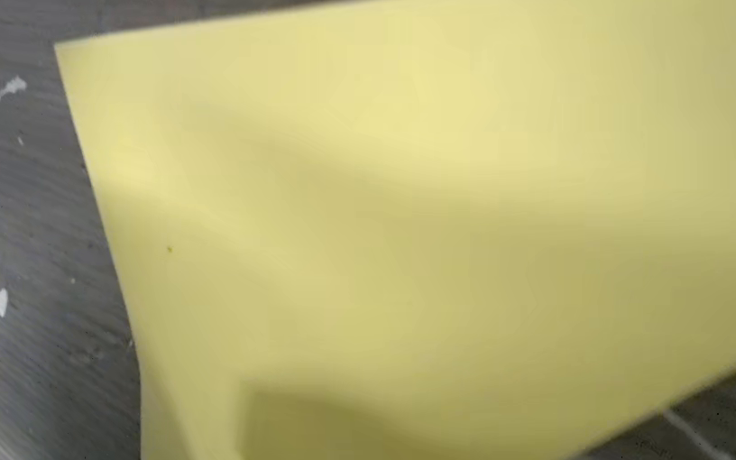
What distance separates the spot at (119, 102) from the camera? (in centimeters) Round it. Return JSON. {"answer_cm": 12}
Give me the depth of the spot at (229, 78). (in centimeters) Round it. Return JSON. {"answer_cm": 11}
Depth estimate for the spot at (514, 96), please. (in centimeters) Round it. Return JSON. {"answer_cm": 9}
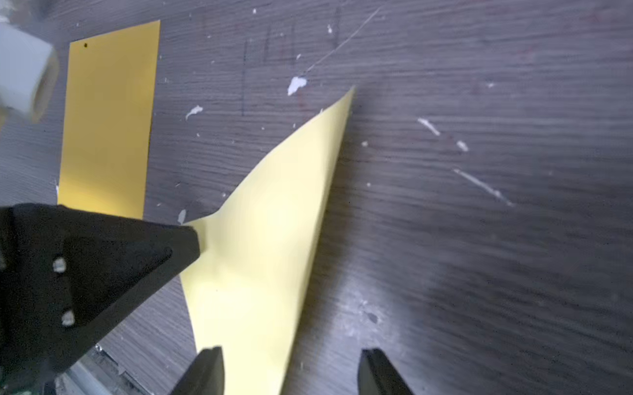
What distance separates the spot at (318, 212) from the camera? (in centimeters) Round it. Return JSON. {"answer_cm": 14}
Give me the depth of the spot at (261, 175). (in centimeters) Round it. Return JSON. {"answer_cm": 15}
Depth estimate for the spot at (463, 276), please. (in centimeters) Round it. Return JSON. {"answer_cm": 12}
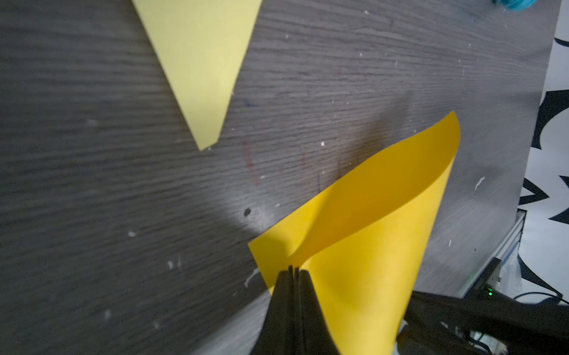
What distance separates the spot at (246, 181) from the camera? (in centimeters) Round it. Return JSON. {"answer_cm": 8}
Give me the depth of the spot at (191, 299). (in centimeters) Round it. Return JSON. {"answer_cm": 8}
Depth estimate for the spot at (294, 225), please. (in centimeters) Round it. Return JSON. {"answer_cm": 10}
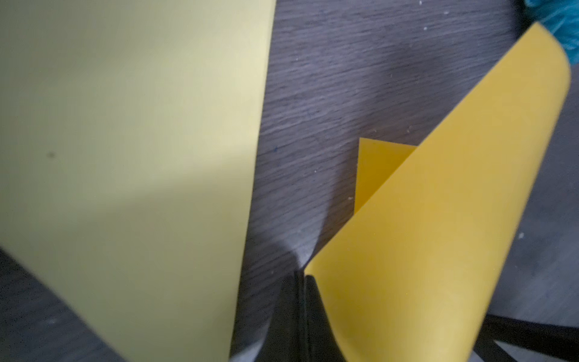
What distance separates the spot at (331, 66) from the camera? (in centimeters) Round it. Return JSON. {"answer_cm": 10}
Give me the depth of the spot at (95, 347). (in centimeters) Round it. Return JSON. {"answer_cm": 8}
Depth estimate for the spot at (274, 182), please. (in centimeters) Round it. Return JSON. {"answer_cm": 10}
